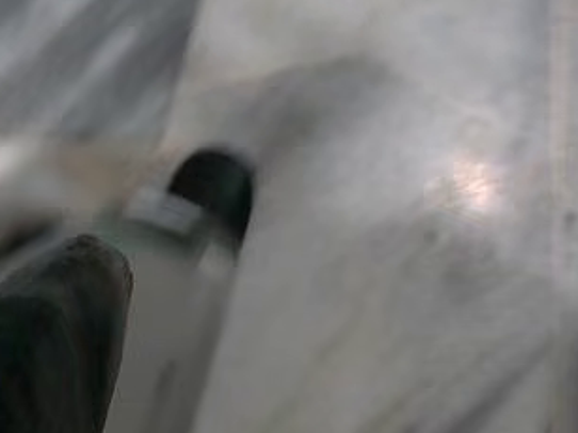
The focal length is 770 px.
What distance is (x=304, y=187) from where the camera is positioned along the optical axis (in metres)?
0.63

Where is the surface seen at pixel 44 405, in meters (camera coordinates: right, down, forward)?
(-0.024, 0.018, 0.074)

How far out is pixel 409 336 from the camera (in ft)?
2.10

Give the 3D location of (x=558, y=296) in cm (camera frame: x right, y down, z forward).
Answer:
(22.8, 6.8, 64.2)

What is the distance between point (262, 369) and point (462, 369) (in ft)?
0.56

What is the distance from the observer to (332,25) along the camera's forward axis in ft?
2.05

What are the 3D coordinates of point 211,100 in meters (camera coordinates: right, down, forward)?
(-0.063, -0.094, 0.627)

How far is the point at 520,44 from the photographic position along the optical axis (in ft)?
2.07

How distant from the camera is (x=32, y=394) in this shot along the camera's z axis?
71mm

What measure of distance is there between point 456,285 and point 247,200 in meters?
0.19

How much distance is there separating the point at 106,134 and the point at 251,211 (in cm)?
13.4

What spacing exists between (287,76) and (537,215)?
0.786 ft

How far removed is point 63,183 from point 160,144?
0.283 feet

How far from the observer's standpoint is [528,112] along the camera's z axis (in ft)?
2.08

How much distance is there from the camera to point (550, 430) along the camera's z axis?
0.65 meters

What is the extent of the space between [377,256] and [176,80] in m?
0.22

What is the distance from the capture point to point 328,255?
635mm

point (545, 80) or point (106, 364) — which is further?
point (545, 80)

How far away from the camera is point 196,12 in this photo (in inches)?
24.51

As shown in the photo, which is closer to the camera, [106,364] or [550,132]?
[106,364]

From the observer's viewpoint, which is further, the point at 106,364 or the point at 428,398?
the point at 428,398
